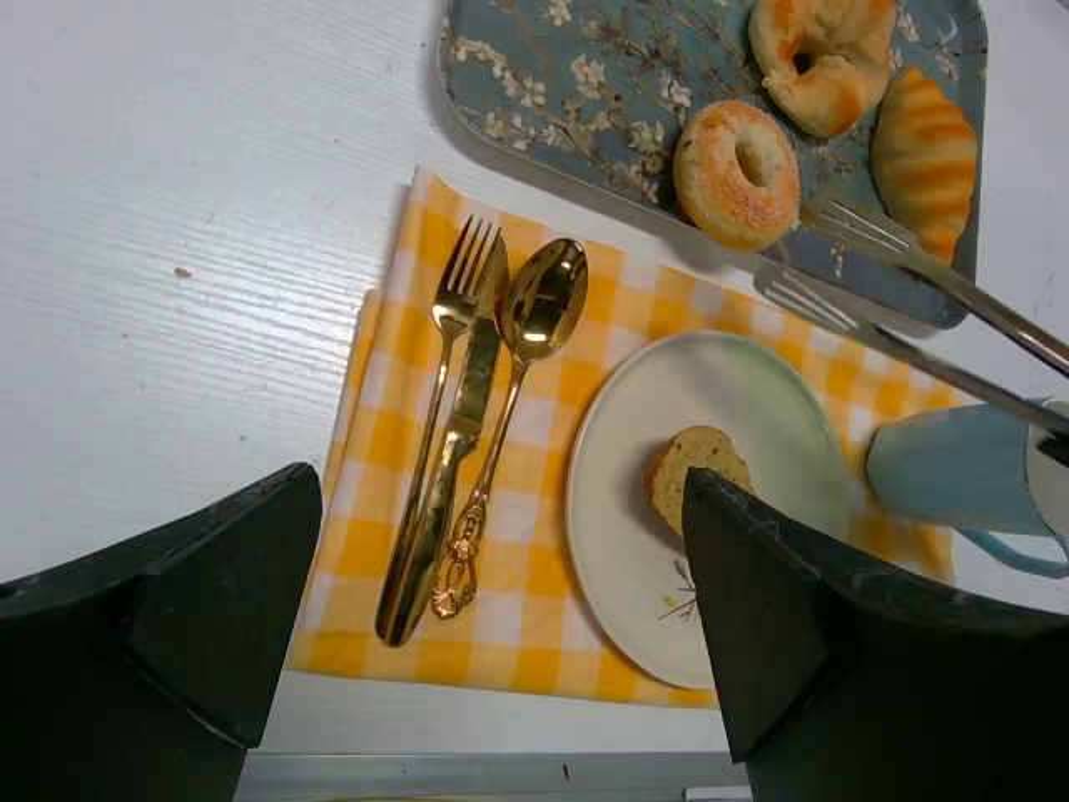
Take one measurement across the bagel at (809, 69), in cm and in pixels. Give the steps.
Actual size ≈ 9.0 cm
Edges: (760, 69), (889, 69)
Size in the image = 889 - 760 = 129 px
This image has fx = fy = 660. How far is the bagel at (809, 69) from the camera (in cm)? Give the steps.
Depth = focal length × actual size / size in the image = 660 × 9.0 / 129 = 46.0 cm
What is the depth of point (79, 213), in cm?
28.0
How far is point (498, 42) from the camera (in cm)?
36.5
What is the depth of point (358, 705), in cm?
31.2
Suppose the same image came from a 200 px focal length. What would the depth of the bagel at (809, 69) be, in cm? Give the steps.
Depth = focal length × actual size / size in the image = 200 × 9.0 / 129 = 14.0 cm
